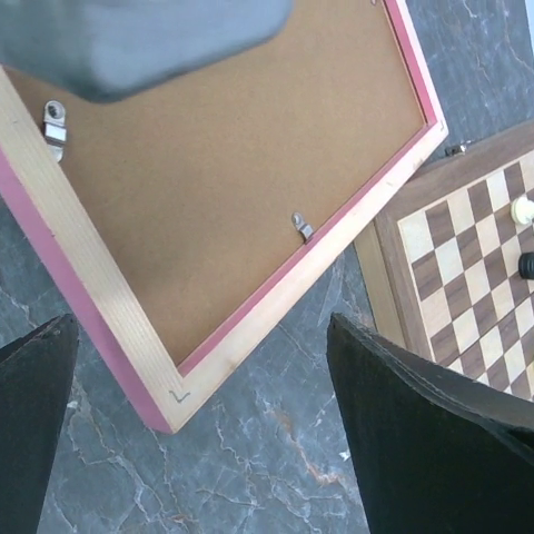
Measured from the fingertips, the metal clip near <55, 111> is 0.095 meters away.
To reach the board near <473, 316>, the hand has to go right.
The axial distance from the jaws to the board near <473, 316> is 0.131 meters.
